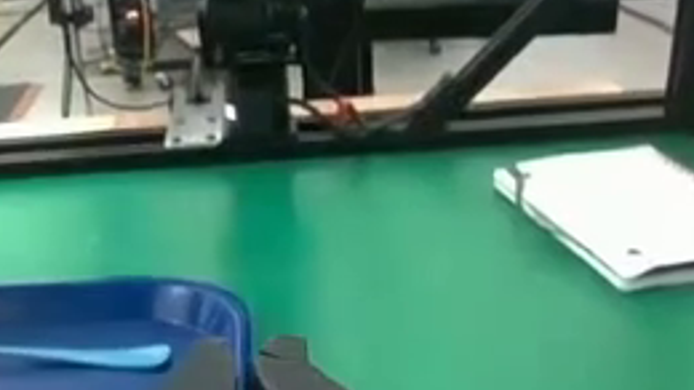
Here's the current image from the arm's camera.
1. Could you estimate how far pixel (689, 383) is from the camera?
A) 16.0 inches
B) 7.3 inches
A
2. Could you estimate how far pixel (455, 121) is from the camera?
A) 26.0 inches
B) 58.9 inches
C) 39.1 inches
A
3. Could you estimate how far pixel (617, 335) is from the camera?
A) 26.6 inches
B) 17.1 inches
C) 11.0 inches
B
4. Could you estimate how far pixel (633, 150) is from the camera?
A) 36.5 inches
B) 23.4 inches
B
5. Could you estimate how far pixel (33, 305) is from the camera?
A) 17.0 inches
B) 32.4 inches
A
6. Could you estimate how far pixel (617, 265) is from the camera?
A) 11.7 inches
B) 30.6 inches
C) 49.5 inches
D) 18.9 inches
D
